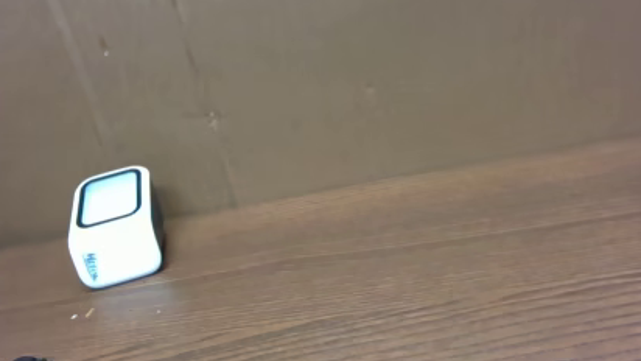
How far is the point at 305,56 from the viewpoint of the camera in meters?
0.576

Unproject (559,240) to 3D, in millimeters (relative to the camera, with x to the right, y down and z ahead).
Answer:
(205, 52, 440)

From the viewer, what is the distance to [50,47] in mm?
583

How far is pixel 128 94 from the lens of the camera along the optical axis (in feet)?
1.976

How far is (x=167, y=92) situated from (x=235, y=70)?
8.9cm

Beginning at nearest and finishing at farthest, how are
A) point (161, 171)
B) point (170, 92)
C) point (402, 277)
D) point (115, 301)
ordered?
point (402, 277)
point (115, 301)
point (170, 92)
point (161, 171)

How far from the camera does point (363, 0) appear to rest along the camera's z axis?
0.550m

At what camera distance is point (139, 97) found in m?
0.603

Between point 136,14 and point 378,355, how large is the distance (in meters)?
0.449

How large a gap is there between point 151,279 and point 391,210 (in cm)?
26.7

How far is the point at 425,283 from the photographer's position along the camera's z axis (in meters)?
0.422

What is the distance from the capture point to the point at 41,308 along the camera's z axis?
51.1 cm

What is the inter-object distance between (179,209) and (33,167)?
0.200m

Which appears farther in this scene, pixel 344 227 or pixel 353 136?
pixel 353 136

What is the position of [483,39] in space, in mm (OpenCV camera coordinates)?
(176, -152, 560)

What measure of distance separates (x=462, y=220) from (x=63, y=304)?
0.422 metres

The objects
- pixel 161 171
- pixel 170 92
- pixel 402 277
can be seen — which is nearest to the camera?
pixel 402 277

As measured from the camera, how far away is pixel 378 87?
0.586m

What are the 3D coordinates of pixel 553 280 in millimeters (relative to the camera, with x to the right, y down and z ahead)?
(179, 78, 394)

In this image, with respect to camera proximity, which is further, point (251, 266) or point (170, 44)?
point (170, 44)

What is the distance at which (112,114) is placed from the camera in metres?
0.613

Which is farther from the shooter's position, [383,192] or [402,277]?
[383,192]

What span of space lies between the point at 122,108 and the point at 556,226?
0.495m
